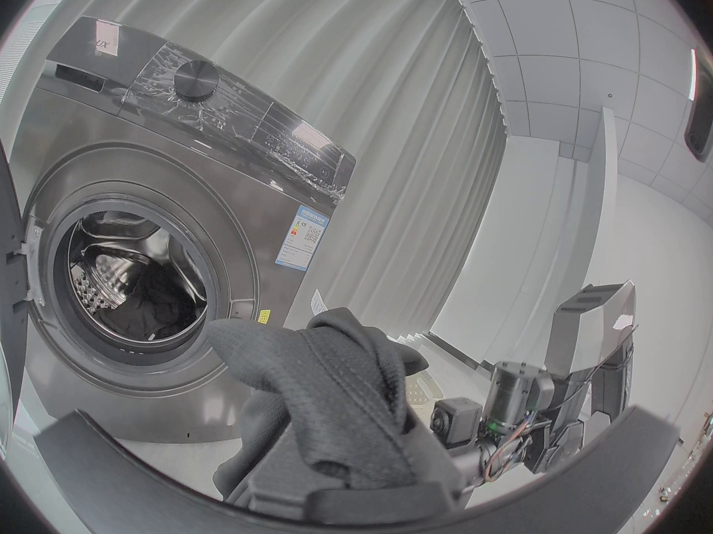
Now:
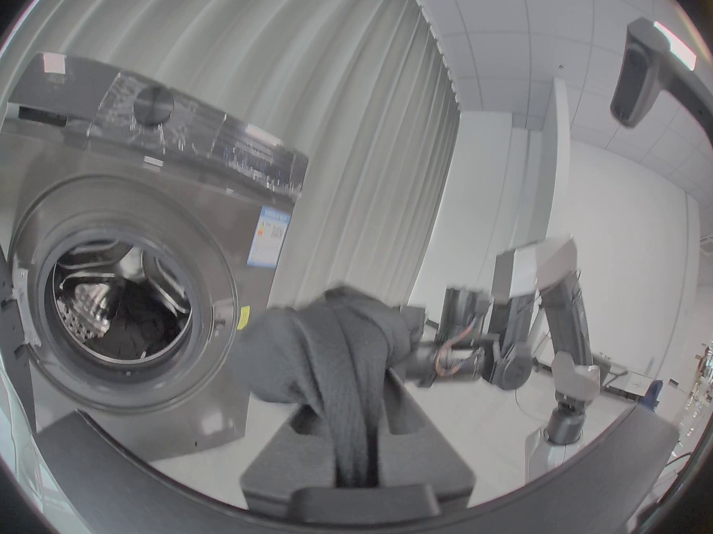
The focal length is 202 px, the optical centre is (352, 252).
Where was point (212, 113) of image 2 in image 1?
[259, 98]
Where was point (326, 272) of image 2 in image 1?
[354, 285]
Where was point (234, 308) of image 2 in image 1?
[254, 308]
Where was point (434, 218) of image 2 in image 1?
[471, 243]
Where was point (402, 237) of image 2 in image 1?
[437, 258]
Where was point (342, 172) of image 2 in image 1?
[385, 184]
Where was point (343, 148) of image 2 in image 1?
[388, 159]
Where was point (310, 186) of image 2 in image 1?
[352, 193]
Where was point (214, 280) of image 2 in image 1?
[236, 275]
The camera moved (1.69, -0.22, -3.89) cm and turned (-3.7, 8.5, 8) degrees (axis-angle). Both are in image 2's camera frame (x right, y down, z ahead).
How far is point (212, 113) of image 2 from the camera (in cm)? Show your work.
Match in image 1: (259, 98)
Lens distortion: too large to triangulate
Estimated depth ~ 23.3 cm
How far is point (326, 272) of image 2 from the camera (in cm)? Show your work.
Match in image 1: (354, 285)
Lens distortion: small
Without the rotation = (354, 285) rotated by (3.7, -8.5, -8) degrees = (328, 273)
Parallax in x = 328 - 326 = 2 px, too small to triangulate
Estimated depth ~ 117.3 cm
